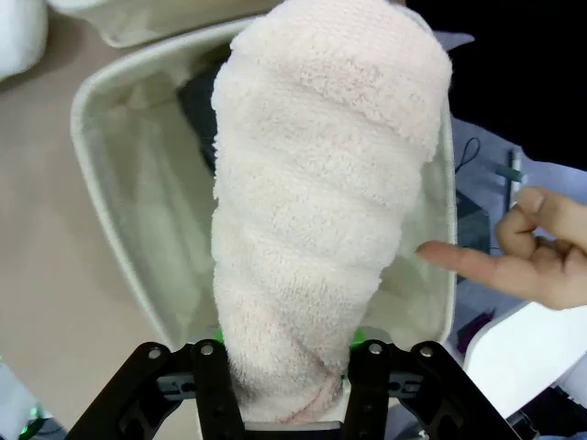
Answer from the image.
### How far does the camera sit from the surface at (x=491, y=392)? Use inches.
23.2

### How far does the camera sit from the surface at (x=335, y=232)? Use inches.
3.5

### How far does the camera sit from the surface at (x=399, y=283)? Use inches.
12.5

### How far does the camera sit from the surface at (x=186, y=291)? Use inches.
12.4

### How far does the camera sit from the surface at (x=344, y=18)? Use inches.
2.9

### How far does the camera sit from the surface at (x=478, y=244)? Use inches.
45.5

